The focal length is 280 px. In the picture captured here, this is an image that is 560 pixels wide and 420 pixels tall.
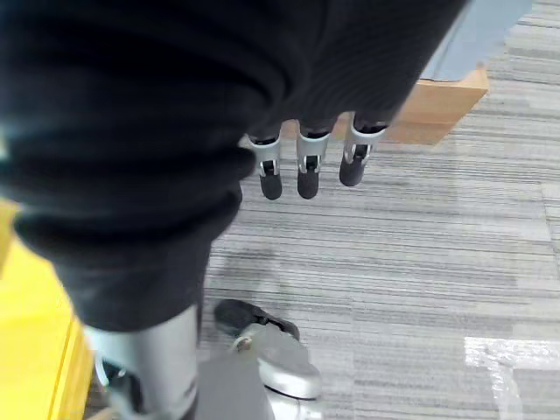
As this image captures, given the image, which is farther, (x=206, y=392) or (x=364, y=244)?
(x=364, y=244)

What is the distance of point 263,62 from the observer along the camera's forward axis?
0.054 metres

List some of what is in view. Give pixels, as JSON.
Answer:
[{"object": "carpet", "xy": [421, 254]}]

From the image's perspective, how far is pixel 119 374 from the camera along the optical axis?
74mm

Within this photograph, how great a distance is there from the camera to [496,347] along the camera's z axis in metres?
0.613

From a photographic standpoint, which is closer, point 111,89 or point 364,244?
point 111,89

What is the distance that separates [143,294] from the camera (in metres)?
0.062

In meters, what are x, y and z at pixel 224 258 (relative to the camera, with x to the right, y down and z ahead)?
(-0.102, 0.084, 0.661)

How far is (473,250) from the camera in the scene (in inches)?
26.72

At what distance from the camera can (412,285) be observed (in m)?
0.651

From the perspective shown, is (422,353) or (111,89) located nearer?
(111,89)

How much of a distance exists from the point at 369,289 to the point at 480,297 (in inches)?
10.18

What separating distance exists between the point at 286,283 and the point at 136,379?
0.582m

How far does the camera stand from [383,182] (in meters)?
0.726

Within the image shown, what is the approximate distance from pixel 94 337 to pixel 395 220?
0.729 m

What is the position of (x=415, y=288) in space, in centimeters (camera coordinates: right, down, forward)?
(34.7, 15.2, 64.9)

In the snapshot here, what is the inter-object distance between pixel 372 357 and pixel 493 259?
0.385 meters

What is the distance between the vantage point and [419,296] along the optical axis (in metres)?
0.644
